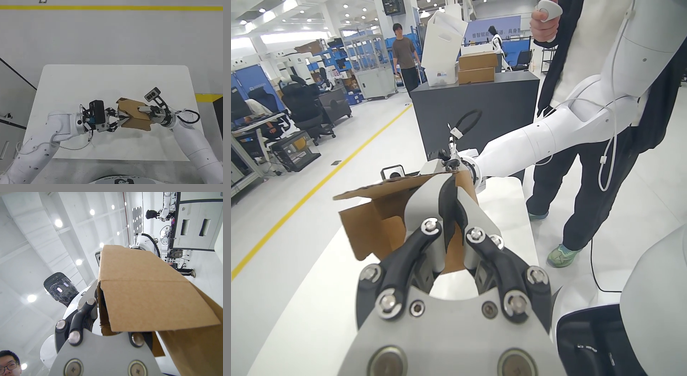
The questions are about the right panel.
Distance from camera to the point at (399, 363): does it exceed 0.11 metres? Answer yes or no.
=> No
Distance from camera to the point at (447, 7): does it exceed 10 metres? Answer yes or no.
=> No
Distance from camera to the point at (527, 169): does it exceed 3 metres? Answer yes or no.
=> No
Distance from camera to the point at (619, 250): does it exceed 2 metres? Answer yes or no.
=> No
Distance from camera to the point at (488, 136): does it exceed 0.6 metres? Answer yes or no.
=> Yes
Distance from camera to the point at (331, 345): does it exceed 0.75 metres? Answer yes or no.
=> No
